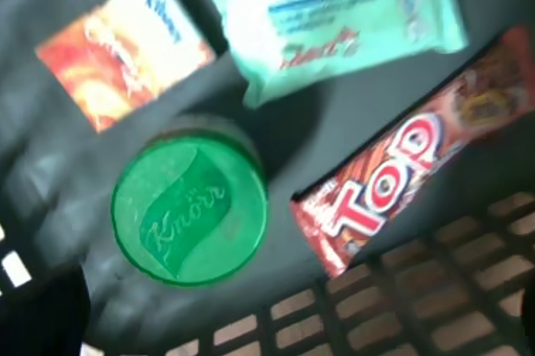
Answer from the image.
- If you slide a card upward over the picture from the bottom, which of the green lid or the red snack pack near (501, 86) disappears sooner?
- the green lid
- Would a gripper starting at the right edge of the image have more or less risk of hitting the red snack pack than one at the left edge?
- more
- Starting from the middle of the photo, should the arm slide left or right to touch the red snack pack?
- right
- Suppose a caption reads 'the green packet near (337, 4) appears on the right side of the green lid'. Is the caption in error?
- no
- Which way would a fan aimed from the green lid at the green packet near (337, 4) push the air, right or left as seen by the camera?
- right
